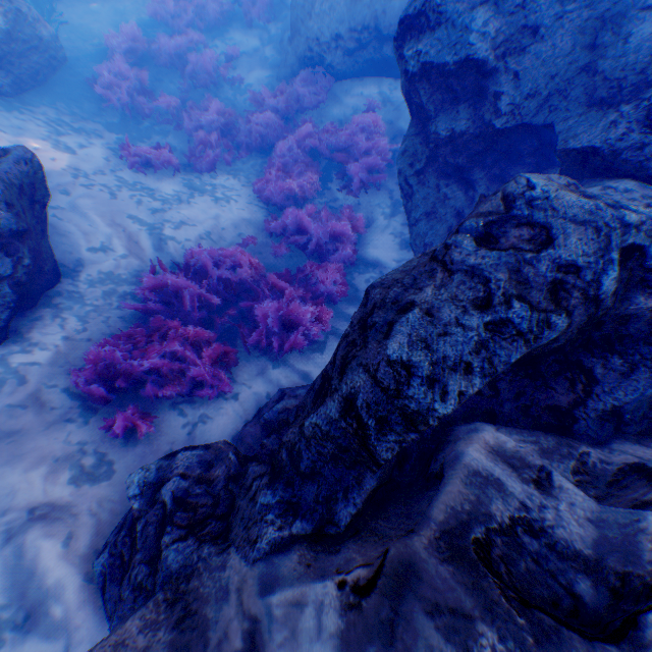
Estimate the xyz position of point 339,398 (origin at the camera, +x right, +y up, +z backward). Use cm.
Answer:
(9, -48, -217)

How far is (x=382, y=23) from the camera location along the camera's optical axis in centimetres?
794

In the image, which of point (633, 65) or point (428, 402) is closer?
point (428, 402)

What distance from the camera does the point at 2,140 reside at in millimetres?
6656

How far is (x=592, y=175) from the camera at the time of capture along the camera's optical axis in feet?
13.2

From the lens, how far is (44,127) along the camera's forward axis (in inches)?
299

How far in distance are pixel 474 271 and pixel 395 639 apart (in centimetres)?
200

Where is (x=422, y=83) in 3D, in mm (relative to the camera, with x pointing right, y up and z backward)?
(1389, 3505, -4703)

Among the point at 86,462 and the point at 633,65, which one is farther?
the point at 633,65

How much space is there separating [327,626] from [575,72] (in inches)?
244

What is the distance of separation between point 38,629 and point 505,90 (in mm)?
7417

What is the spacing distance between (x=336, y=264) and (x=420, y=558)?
17.9 ft

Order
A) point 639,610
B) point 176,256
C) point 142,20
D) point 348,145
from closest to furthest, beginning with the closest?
point 639,610
point 176,256
point 348,145
point 142,20

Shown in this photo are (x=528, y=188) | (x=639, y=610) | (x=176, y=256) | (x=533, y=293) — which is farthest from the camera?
(x=176, y=256)

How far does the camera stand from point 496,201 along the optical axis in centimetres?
264

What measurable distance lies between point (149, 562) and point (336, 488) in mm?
1497

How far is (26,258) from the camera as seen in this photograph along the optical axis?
13.7 ft

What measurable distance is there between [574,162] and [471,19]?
2277mm

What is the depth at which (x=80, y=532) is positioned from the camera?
3.03 metres

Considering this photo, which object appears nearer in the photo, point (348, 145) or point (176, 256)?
point (176, 256)

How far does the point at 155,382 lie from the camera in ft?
14.0

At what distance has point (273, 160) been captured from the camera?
26.7ft

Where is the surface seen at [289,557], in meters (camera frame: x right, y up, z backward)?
(-0.22, -1.39, -1.95)
